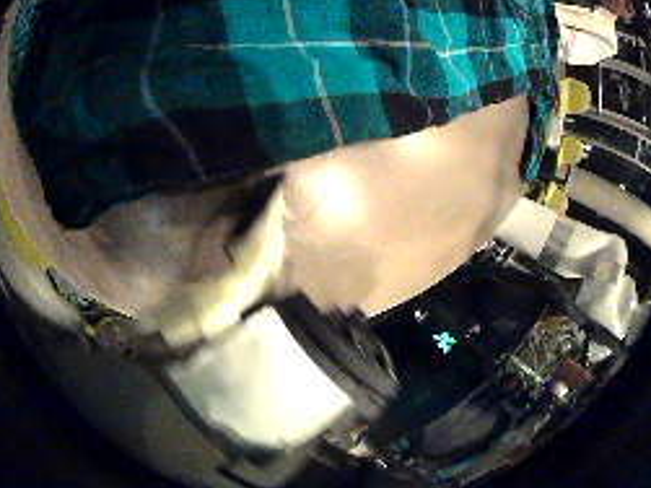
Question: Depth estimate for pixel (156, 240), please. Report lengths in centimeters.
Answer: I'd say 7 centimeters.

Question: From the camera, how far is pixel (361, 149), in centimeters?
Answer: It's 7 centimeters away.

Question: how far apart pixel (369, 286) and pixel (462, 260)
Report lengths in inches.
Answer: Around 5 inches, point to point.

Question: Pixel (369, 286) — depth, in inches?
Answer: Its depth is about 5 inches.

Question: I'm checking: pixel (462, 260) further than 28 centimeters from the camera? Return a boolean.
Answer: false

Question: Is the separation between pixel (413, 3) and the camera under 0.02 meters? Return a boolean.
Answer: false

